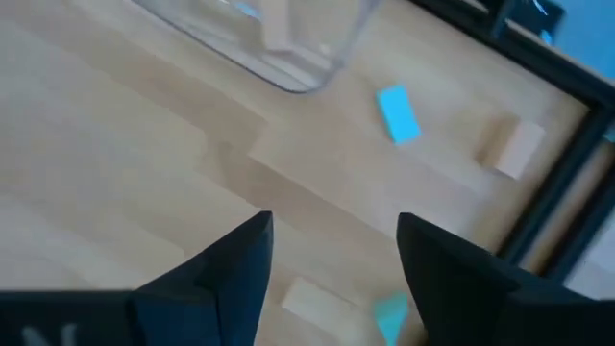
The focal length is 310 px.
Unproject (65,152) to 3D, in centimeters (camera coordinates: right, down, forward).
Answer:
(-29.9, -2.6, 38.1)

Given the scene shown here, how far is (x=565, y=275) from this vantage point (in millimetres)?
359

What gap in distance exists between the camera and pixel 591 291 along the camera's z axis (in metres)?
0.373

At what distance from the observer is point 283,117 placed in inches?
14.59

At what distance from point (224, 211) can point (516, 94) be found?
1.244ft

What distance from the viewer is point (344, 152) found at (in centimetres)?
37.3

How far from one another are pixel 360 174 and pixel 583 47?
0.291m

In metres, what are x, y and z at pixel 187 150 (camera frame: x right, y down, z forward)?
(-0.143, -0.028, 0.376)

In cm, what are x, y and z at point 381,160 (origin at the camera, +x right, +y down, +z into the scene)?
(9.2, -1.5, 37.2)

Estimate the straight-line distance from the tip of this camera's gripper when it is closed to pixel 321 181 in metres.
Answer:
0.268

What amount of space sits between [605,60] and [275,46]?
14.89 inches

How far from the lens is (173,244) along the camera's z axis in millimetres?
387

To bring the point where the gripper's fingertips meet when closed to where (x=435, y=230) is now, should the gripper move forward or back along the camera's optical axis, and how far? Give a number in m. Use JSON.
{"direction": "back", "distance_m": 0.026}

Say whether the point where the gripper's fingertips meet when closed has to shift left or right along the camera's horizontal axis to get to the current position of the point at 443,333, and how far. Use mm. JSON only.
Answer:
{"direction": "right", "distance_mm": 24}

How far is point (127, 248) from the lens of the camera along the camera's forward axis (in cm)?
38.9

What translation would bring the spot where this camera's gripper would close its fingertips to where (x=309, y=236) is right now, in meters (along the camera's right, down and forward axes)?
(-0.005, 0.060, 0.274)

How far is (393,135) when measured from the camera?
36.3 cm

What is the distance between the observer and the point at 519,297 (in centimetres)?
5.2

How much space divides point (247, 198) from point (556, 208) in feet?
1.211

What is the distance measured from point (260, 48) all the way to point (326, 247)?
25.2cm

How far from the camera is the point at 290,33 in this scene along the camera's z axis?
1.181 feet

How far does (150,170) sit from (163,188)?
2.8 centimetres
